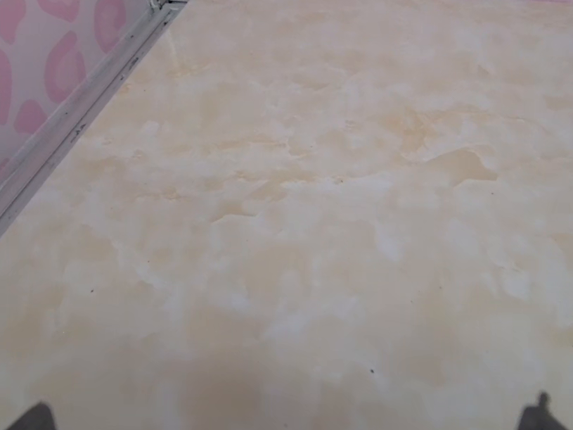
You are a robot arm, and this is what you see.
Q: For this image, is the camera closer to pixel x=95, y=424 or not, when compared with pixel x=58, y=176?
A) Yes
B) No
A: A
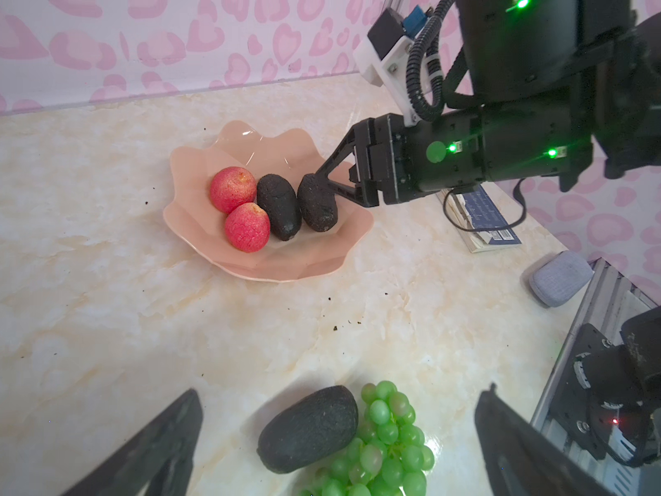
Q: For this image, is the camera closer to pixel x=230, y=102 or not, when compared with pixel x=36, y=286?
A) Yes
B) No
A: B
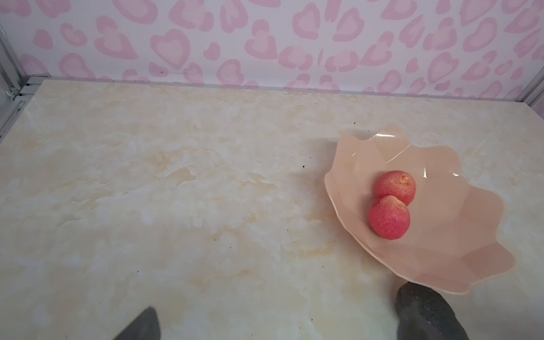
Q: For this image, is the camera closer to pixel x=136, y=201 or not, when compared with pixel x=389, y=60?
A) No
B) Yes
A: B
